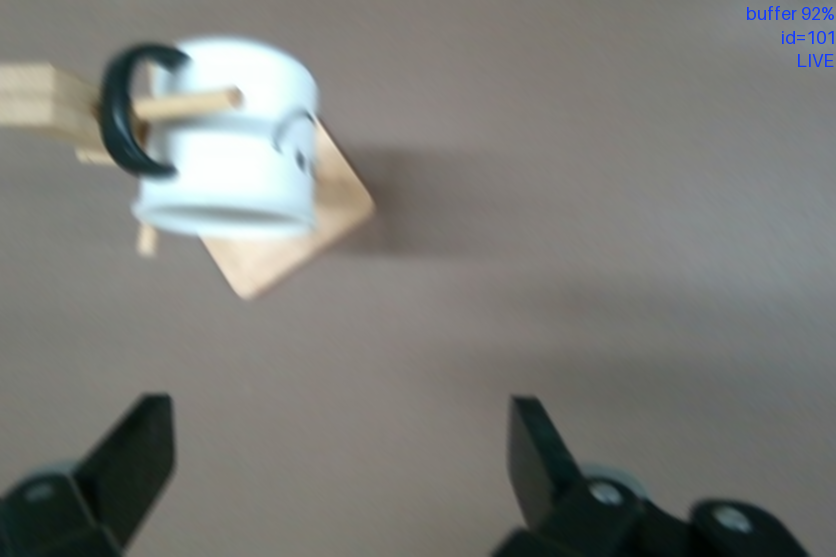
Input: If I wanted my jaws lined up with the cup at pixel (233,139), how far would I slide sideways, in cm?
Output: Should be 5.8 centimeters to the left.
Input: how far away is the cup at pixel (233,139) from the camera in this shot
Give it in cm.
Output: Estimated at 26.8 centimeters.
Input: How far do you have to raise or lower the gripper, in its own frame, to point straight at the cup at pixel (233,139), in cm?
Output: Moving 8.6 centimeters up aligns it.
